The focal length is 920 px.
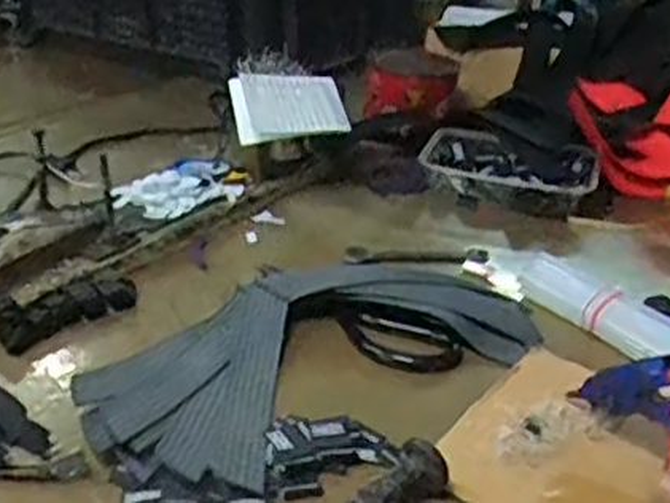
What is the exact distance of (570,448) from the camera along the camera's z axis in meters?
0.567

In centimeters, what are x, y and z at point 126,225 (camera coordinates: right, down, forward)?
(-17.8, -2.2, 78.5)

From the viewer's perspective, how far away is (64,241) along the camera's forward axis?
2.372ft

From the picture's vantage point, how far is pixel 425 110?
101.5cm

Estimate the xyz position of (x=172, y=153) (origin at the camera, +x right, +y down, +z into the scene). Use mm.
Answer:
(-173, -104, 978)

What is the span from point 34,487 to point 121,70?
0.925 meters

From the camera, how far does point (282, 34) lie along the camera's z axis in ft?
3.861

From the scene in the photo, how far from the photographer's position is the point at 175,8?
125.1 cm

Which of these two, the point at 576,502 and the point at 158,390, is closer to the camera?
the point at 576,502

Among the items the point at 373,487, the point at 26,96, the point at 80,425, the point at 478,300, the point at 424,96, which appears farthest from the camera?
the point at 26,96

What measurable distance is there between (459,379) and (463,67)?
0.557m

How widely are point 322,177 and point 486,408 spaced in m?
0.423

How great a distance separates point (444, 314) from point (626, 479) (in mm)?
181

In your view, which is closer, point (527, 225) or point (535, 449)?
point (535, 449)

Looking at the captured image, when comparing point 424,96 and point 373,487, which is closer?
point 373,487

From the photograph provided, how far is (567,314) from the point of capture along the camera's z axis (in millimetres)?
703

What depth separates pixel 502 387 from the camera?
2.042 feet

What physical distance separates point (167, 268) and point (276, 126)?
0.183 metres

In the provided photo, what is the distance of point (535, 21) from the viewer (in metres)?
1.146

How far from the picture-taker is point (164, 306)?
28.18 inches

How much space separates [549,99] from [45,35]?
749 mm

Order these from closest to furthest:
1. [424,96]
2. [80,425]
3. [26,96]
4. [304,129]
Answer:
[80,425] → [304,129] → [424,96] → [26,96]

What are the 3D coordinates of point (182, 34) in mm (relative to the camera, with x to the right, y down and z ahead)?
(-210, -299, 1266)
